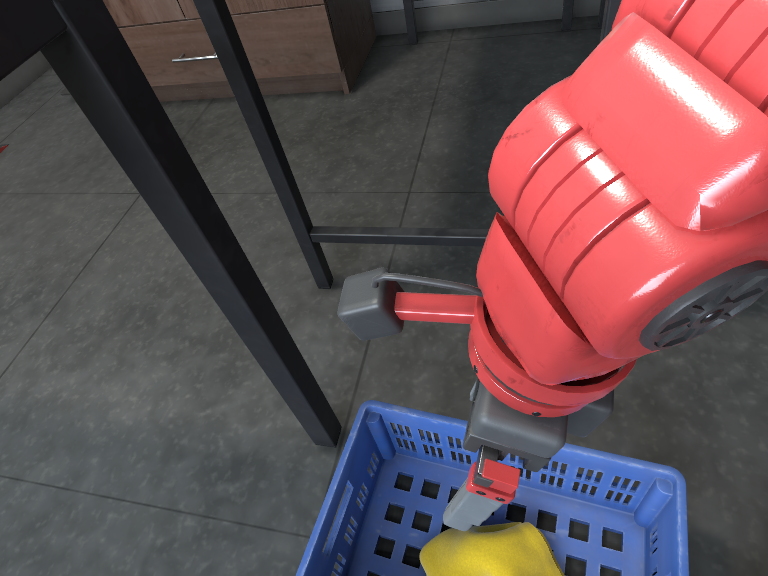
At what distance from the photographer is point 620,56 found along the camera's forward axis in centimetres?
13.4

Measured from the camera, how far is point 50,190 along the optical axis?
5.125ft

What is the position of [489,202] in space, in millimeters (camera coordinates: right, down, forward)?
(245, -199, 1166)

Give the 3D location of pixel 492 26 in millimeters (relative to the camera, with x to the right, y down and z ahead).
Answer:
(376, -907, 1737)

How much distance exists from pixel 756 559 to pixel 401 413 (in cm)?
49.0

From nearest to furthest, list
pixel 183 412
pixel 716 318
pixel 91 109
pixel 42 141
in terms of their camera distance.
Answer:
1. pixel 716 318
2. pixel 91 109
3. pixel 183 412
4. pixel 42 141

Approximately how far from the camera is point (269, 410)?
36.01 inches

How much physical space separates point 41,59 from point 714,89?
9.196 ft

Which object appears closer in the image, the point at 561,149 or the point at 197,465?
the point at 561,149

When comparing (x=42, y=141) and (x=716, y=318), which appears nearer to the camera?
(x=716, y=318)

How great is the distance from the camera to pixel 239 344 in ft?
3.370

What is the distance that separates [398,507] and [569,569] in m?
0.249

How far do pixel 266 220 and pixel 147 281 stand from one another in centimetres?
31.9

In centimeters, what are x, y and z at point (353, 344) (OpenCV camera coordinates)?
(-5.9, 11.0, 97.6)

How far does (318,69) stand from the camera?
1547 millimetres

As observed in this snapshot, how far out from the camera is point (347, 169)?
1.351 m

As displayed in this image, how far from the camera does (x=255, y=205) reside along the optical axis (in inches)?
52.02

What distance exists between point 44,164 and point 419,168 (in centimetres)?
129.2

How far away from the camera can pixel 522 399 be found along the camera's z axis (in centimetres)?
21.4

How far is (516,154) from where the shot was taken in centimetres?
16.0

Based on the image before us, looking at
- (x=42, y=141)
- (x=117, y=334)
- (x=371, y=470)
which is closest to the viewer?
(x=371, y=470)

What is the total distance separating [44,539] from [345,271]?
0.715m
